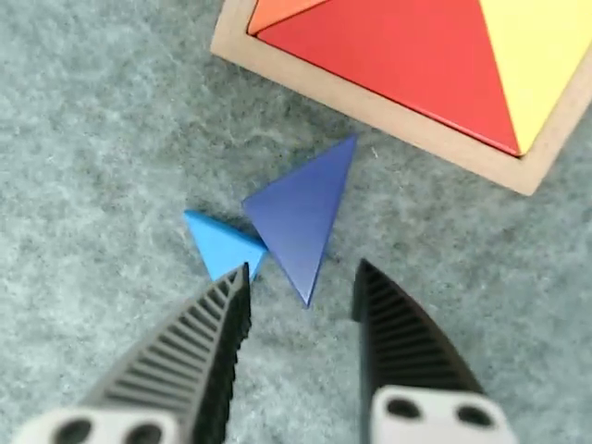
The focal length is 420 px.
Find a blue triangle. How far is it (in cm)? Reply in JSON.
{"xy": [292, 213], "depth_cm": 14.1}
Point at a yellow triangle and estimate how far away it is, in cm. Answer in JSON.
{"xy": [541, 37], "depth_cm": 12.7}
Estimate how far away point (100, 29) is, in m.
0.145
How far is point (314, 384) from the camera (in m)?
0.172
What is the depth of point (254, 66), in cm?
13.6
